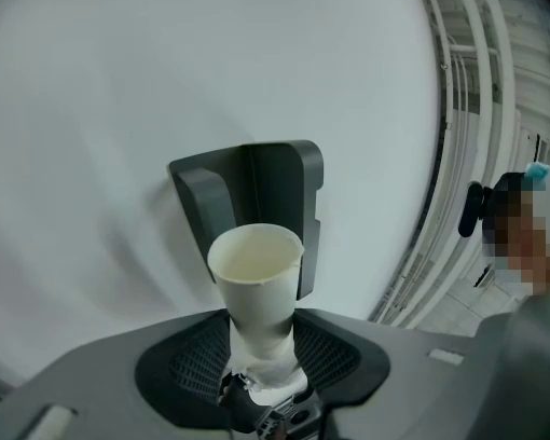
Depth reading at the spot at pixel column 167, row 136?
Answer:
13.0 cm.
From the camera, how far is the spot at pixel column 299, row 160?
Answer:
11.5 cm.
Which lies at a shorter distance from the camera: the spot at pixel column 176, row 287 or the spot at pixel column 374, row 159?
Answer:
The spot at pixel column 176, row 287.
